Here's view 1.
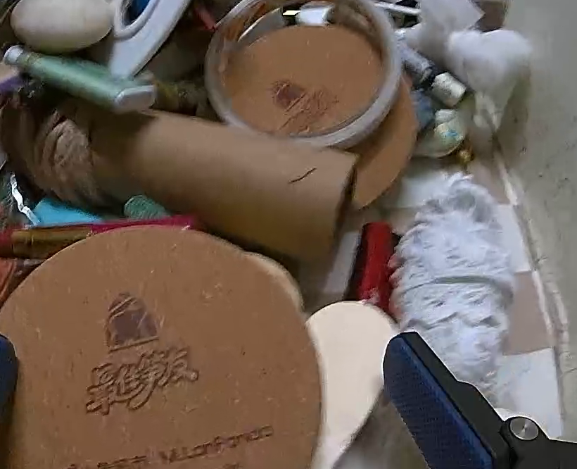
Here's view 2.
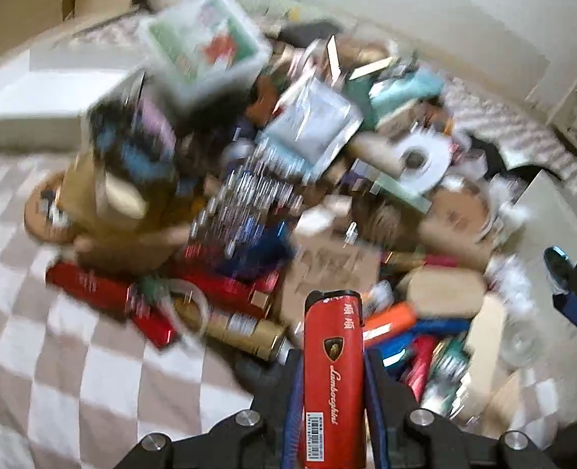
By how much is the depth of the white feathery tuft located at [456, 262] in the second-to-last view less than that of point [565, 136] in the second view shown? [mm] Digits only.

948

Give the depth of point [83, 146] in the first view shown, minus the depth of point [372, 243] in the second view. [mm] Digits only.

-125

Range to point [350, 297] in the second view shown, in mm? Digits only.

113

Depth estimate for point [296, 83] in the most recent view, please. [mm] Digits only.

294

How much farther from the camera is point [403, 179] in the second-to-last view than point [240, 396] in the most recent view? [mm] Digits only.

37

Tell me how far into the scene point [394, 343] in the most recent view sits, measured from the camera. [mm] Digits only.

191

